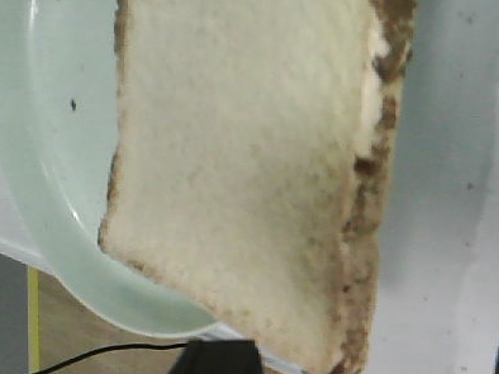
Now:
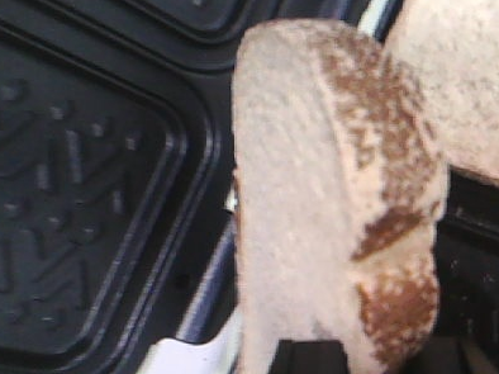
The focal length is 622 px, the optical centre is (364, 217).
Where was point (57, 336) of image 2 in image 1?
out of view
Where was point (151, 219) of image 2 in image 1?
out of view
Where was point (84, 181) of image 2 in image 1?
out of view
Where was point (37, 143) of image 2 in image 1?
out of view
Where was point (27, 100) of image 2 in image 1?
out of view
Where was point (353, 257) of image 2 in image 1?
moved
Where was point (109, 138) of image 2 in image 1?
out of view
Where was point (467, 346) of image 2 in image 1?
on the gripper
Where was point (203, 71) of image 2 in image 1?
out of view
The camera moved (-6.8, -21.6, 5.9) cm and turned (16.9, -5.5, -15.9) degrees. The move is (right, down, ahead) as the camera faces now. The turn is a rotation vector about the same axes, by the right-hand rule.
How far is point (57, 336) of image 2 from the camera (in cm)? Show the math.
In image 1: out of view, so can't triangulate
Depth by eye ≈ 21.1 cm
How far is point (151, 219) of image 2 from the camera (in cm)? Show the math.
In image 1: out of view, so can't triangulate
Depth by eye ≈ 22.2 cm
